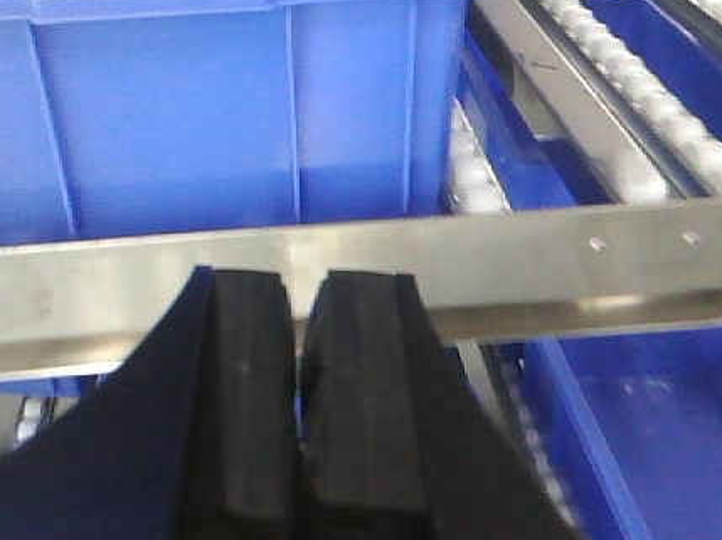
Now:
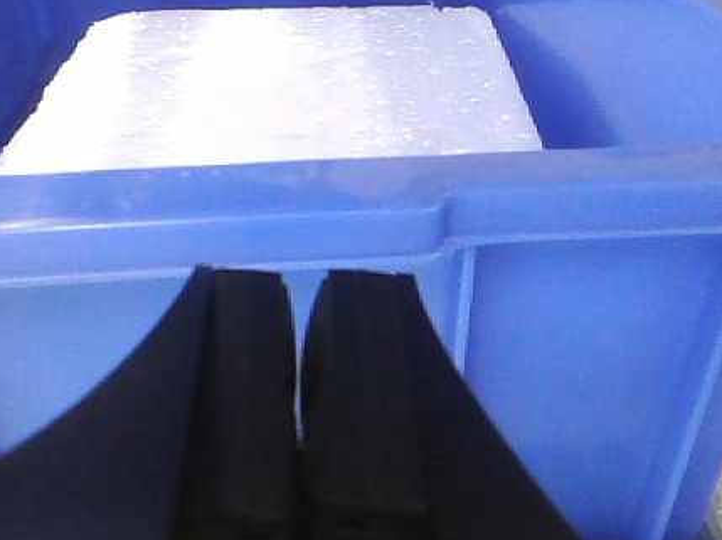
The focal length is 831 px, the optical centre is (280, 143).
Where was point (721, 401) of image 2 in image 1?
[426, 106]
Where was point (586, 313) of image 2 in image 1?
[350, 53]
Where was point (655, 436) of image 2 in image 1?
[398, 129]
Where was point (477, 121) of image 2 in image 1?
hidden
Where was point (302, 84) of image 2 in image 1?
out of view
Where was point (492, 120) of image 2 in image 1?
hidden
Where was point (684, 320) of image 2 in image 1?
[398, 58]
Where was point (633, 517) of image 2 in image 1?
[396, 182]
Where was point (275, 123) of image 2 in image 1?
hidden
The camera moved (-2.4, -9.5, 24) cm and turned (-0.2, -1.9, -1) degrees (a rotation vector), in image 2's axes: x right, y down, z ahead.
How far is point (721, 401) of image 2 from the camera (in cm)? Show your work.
Same point in image 1: (426, 106)
Lens distortion: small
Corrected for the turn = (426, 106) rotated by (0.2, 1.9, 1) degrees = (455, 106)
Shift in y = 106 - 401 = -295 px
Pixels from centre = 106 - 143 = -37 px
Depth = (focal length * move down - pixels from centre * move ahead) / shift = (831 * (-9.5) - (-37) * 24) / (-295) = (-7894.5 - (-888)) / (-295) = -7006.5 / (-295) = 23.8 cm
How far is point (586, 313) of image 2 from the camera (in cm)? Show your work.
Same point in image 1: (350, 53)
Lens distortion: small
Corrected for the turn = (350, 53) rotated by (0.2, 1.9, 1) degrees = (379, 51)
Shift in y = 51 - 313 = -262 px
Pixels from centre = 51 - 143 = -92 px
Depth = (focal length * move down - pixels from centre * move ahead) / shift = (831 * (-9.5) - (-92) * 24) / (-262) = (-7894.5 - (-2208)) / (-262) = -5686.5 / (-262) = 21.7 cm
